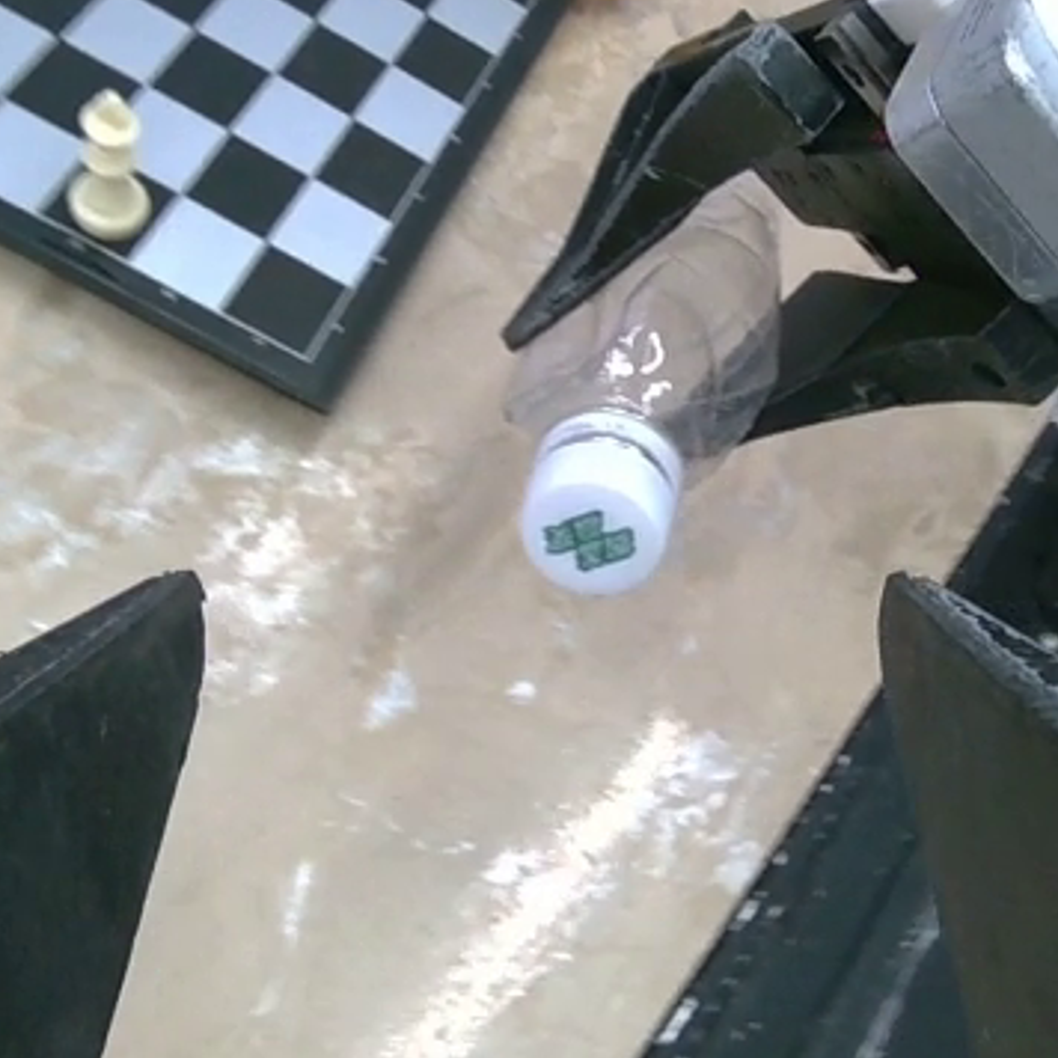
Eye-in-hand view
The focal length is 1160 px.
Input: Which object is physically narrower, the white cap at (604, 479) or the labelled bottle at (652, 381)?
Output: The white cap.
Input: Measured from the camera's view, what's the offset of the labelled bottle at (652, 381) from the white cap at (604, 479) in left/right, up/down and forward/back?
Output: Right 1.0 centimeters, then up 1.9 centimeters, then forward 2.7 centimeters.
